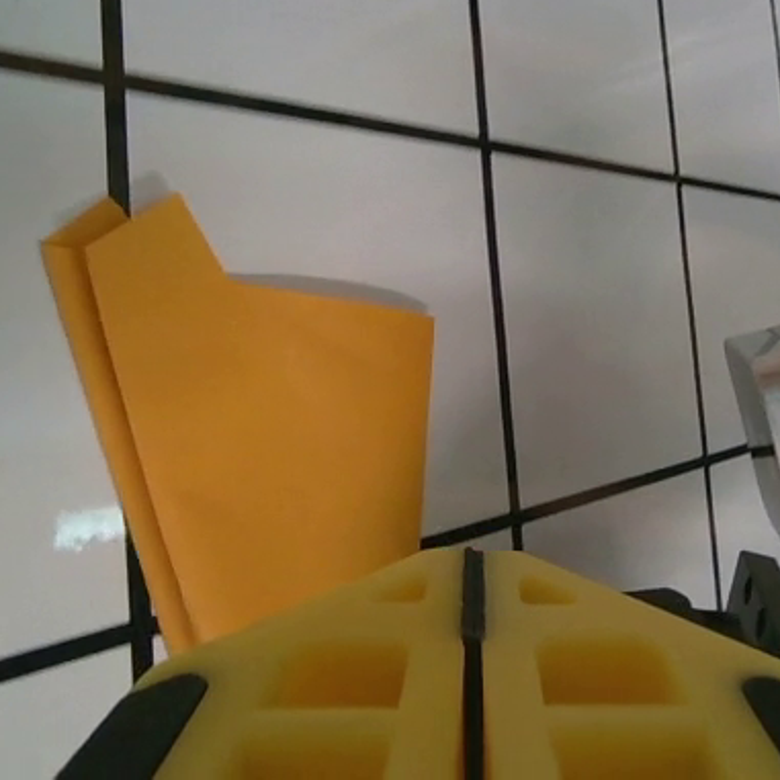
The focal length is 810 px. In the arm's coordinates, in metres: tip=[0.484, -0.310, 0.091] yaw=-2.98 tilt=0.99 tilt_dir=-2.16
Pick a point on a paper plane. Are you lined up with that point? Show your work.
Paper plane: pixel (271, 432)
Going straight down, the gripper lands at: (164, 540)
Error right in the image ≈ 0.020 m
Error up in the image ≈ 0.019 m
Image right, in the arm's axes = (cos(yaw), sin(yaw)) = (cos(-2.98), sin(-2.98)) = (-0.987, -0.161)
Image up, in the arm's axes = (-sin(yaw), cos(yaw)) = (0.161, -0.987)
Move = error right × image right + error up × image up = 0.020 × (-0.987, -0.161) + 0.019 × (0.161, -0.987) = (-0.017, -0.022) m
Goal = tip + move = (0.484, -0.310) + (-0.017, -0.022) = (0.467, -0.332) m
Length of the move = √((-0.017)² + (-0.022)²) = 0.028 m
Lined up (within 0.02 m)? 0.028 ≥ 0.02, so no
